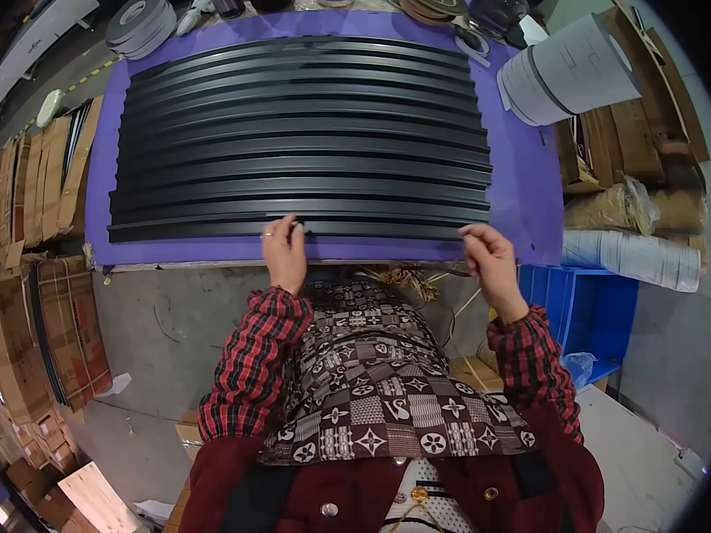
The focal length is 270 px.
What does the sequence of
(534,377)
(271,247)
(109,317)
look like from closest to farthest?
1. (534,377)
2. (271,247)
3. (109,317)

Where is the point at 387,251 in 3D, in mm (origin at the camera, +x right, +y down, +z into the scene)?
(59, -29, 514)

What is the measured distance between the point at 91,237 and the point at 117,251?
10.1cm

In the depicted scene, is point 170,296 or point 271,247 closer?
point 271,247

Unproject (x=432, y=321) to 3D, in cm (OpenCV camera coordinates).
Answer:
(37.7, 26.3, 127.9)

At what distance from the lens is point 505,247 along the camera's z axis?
305 mm

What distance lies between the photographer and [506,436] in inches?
7.03

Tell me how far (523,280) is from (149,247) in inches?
60.72

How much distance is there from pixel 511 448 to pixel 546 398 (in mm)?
150

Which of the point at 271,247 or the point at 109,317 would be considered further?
the point at 109,317

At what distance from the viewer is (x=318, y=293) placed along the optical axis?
0.739m

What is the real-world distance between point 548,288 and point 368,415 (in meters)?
1.236

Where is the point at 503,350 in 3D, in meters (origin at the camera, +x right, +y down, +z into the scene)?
(0.197, 0.107, 0.310)

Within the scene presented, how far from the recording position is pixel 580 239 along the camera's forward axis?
1026mm

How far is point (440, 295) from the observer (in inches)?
50.32

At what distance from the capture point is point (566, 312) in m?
0.905

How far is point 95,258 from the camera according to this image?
0.429 m

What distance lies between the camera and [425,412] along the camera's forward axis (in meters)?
0.203

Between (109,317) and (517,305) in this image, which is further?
(109,317)

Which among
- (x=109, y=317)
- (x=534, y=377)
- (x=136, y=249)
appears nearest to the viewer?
(x=534, y=377)

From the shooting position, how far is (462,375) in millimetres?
1133

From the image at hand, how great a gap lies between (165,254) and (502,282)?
0.609 meters

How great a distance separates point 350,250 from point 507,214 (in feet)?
1.100
